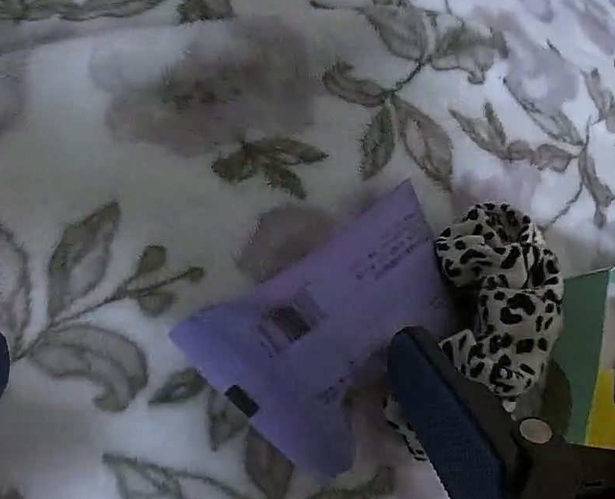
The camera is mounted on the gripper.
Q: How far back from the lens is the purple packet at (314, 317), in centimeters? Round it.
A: 12 centimeters
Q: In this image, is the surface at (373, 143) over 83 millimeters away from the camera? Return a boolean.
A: True
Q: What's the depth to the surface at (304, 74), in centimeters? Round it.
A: 17 centimeters
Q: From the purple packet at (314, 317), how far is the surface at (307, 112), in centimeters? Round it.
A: 8 centimeters
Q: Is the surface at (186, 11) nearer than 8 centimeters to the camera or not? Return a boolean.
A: False
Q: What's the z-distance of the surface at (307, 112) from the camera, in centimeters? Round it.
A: 16 centimeters
